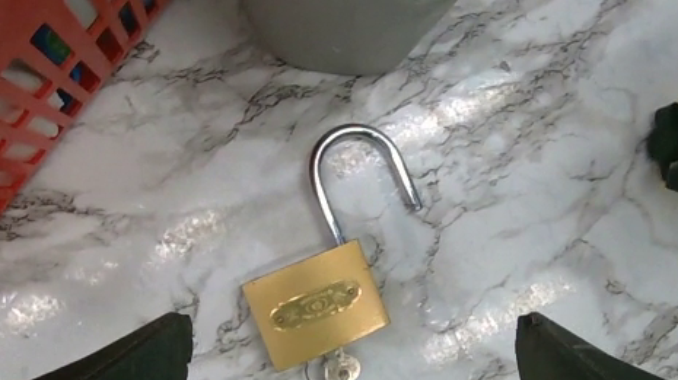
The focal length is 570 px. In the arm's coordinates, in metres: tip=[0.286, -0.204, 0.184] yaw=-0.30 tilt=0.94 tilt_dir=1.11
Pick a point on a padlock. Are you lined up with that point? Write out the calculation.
Padlock: pixel (320, 303)
Where the gripper would land if lowered vertically: (303, 300)
Offset right in the image ≈ 0.009 m
Offset up in the image ≈ -0.001 m
Image right, in the arm's axes = (cos(yaw), sin(yaw)) = (cos(-0.30), sin(-0.30)) = (0.955, -0.296)
Image up, in the arm's axes = (-sin(yaw), cos(yaw)) = (0.296, 0.955)
Move = offset right × image right + offset up × image up = 0.009 × (0.955, -0.296) + (-0.001) × (0.296, 0.955) = (0.008, -0.004) m
Goal = tip + move = (0.286, -0.204) + (0.008, -0.004) = (0.294, -0.208) m
Distance to move = √(0.008² + (-0.004)²) = 0.009 m
Lined up (within 0.02 m)? 0.009 < 0.02, so yes
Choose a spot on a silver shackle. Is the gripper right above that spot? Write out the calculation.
Silver shackle: pixel (346, 131)
Where the gripper would land if lowered vertically: (303, 300)
Offset right in the image ≈ 0.024 m
Offset up in the image ≈ 0.092 m
Image right, in the arm's axes = (cos(yaw), sin(yaw)) = (cos(-0.30), sin(-0.30)) = (0.955, -0.296)
Image up, in the arm's axes = (-sin(yaw), cos(yaw)) = (0.296, 0.955)
Move = offset right × image right + offset up × image up = 0.024 × (0.955, -0.296) + 0.092 × (0.296, 0.955) = (0.050, 0.081) m
Goal = tip + move = (0.286, -0.204) + (0.050, 0.081) = (0.336, -0.123) m
Distance to move = √(0.050² + 0.081²) = 0.095 m
Lined up (within 0.02 m)? 0.095 ≥ 0.02, so no
